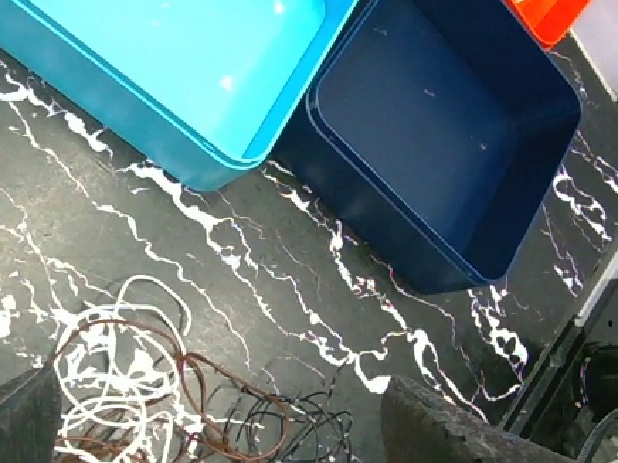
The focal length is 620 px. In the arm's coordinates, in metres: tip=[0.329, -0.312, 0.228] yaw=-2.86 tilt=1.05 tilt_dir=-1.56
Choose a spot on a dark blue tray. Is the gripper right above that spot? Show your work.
Dark blue tray: pixel (424, 142)
Spot straight below the gripper: (54, 373)
Offset right in the picture ~ 0.265 m
Offset up in the picture ~ 0.174 m
Picture right, in the arm's axes = (cos(yaw), sin(yaw)) = (cos(-2.86), sin(-2.86)) = (-0.961, -0.278)
Picture up, in the arm's axes = (-sin(yaw), cos(yaw)) = (0.278, -0.961)
Move = offset right * picture right + offset up * picture up = 0.265 * (-0.961, -0.278) + 0.174 * (0.278, -0.961) = (-0.206, -0.241) m
New position = tip + move = (0.329, -0.312) + (-0.206, -0.241) = (0.123, -0.553) m
Distance to move = sqrt((-0.206)**2 + (-0.241)**2) = 0.317 m
Lined up (within 0.02 m)? 0.317 >= 0.02, so no
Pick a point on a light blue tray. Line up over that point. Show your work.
Light blue tray: pixel (179, 41)
Spot straight below the gripper: (54, 373)
Offset right in the picture ~ 0.068 m
Offset up in the picture ~ 0.206 m
Picture right, in the arm's axes = (cos(yaw), sin(yaw)) = (cos(-2.86), sin(-2.86)) = (-0.961, -0.278)
Picture up, in the arm's axes = (-sin(yaw), cos(yaw)) = (0.278, -0.961)
Move = offset right * picture right + offset up * picture up = 0.068 * (-0.961, -0.278) + 0.206 * (0.278, -0.961) = (-0.008, -0.217) m
New position = tip + move = (0.329, -0.312) + (-0.008, -0.217) = (0.321, -0.529) m
Distance to move = sqrt((-0.008)**2 + (-0.217)**2) = 0.217 m
Lined up already (within 0.02 m)? 0.217 >= 0.02, so no
